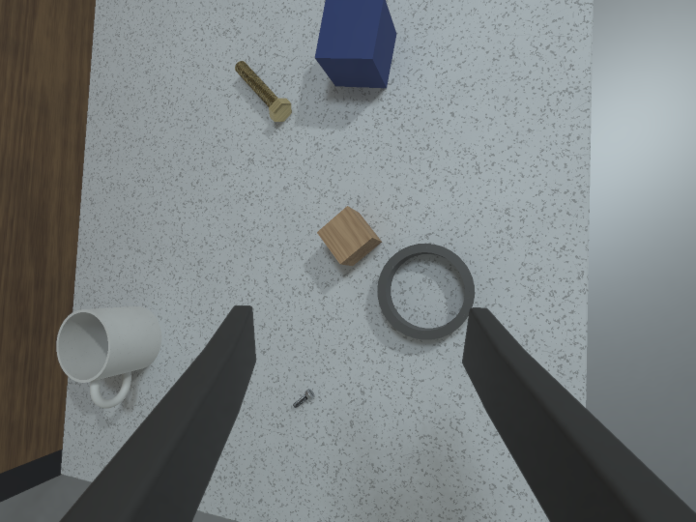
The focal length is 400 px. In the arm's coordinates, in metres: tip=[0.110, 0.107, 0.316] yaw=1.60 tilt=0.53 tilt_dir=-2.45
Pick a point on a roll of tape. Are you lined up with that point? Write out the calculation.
Roll of tape: pixel (390, 304)
Where the gripper would land: (441, 301)
Error right in the image ≈ -0.049 m
Error up in the image ≈ -0.004 m
Image right, in the arm's axes = (cos(yaw), sin(yaw)) = (cos(1.60), sin(1.60)) = (-0.029, 1.000)
Image up, in the arm's axes = (-sin(yaw), cos(yaw)) = (-1.000, -0.029)
Move = error right * image right + error up * image up = -0.049 * (-0.029, 1.000) + (-0.004) * (-1.000, -0.029) = (0.005, -0.049) m
New position = tip + move = (0.110, 0.107) + (0.005, -0.049) = (0.115, 0.058) m
Distance to move = sqrt(0.005^2 + (-0.049)^2) = 0.049 m
Lined up (within 0.02 m)? 0.049 >= 0.02, so no
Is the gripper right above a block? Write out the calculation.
Block: pixel (349, 237)
Where the gripper would land: (441, 301)
Error right in the image ≈ -0.085 m
Error up in the image ≈ 0.063 m
Image right, in the arm's axes = (cos(yaw), sin(yaw)) = (cos(1.60), sin(1.60)) = (-0.029, 1.000)
Image up, in the arm's axes = (-sin(yaw), cos(yaw)) = (-1.000, -0.029)
Move = error right * image right + error up * image up = -0.085 * (-0.029, 1.000) + 0.063 * (-1.000, -0.029) = (-0.061, -0.087) m
New position = tip + move = (0.110, 0.107) + (-0.061, -0.087) = (0.049, 0.020) m
Distance to move = sqrt((-0.061)^2 + (-0.087)^2) = 0.106 m
Lined up (within 0.02 m)? 0.106 >= 0.02, so no
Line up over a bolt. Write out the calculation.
Bolt: pixel (306, 396)
Where the gripper would land: (441, 301)
Error right in the image ≈ -0.141 m
Error up in the image ≈ -0.106 m
Image right, in the arm's axes = (cos(yaw), sin(yaw)) = (cos(1.60), sin(1.60)) = (-0.029, 1.000)
Image up, in the arm's axes = (-sin(yaw), cos(yaw)) = (-1.000, -0.029)
Move = error right * image right + error up * image up = -0.141 * (-0.029, 1.000) + (-0.106) * (-1.000, -0.029) = (0.110, -0.138) m
New position = tip + move = (0.110, 0.107) + (0.110, -0.138) = (0.220, -0.031) m
Distance to move = sqrt(0.110^2 + (-0.138)^2) = 0.176 m
Lined up to begin with (within 0.02 m)? 0.176 >= 0.02, so no
